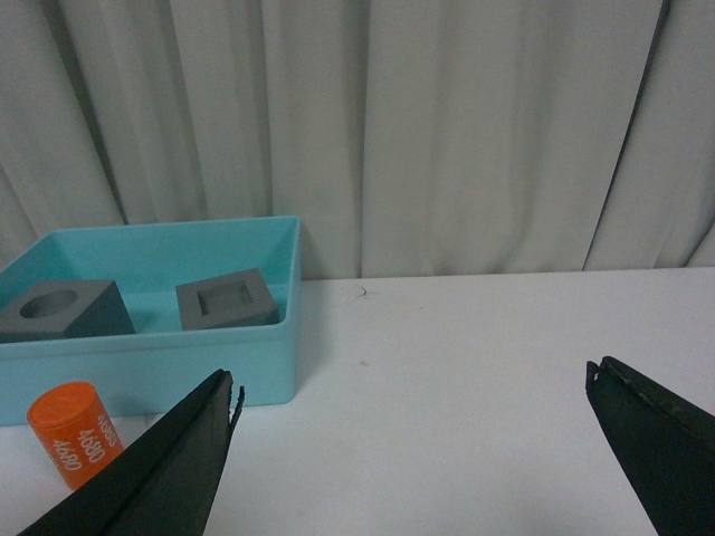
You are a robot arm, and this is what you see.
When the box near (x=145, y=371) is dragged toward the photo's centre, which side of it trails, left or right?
Left.

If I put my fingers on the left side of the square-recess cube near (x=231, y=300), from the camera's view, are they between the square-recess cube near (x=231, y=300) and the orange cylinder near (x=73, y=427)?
Yes.

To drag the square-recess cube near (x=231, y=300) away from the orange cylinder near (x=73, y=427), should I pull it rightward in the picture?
Yes.

